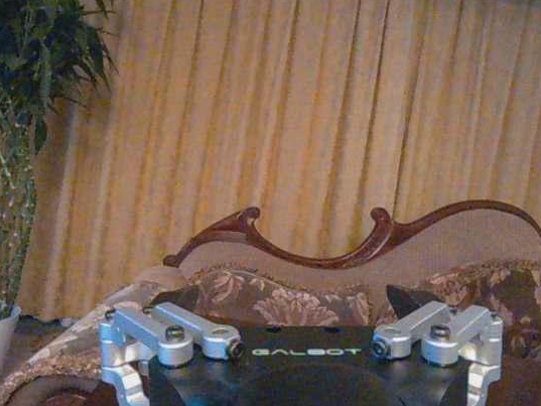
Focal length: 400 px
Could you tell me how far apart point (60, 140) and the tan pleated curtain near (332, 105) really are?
1513 millimetres.

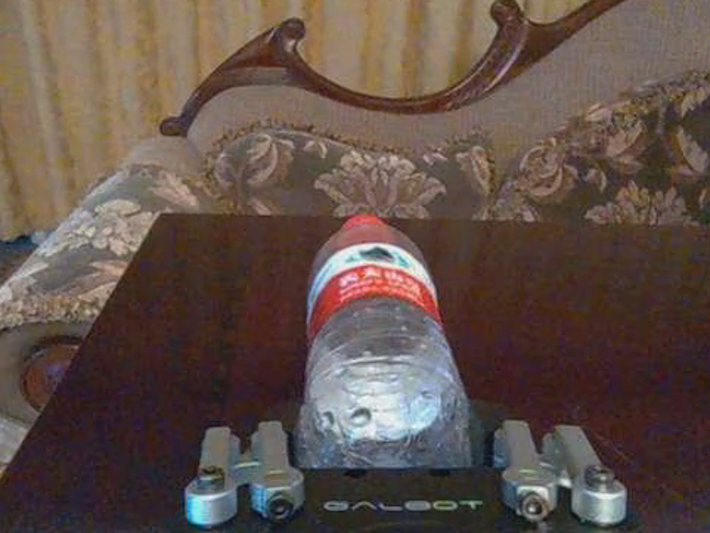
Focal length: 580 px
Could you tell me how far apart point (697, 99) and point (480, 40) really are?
802 millimetres.

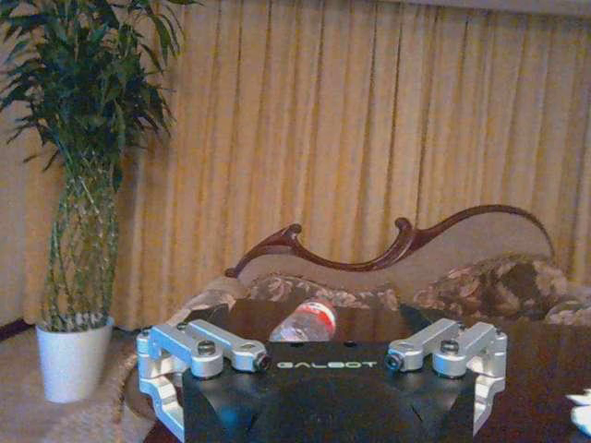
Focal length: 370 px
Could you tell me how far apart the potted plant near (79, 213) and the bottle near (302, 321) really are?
1667 millimetres.

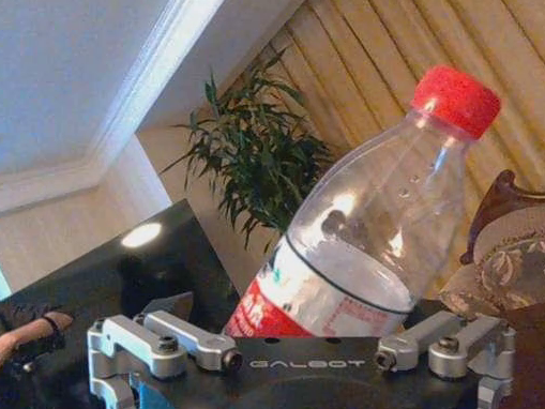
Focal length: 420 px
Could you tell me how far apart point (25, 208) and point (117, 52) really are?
1427 millimetres.

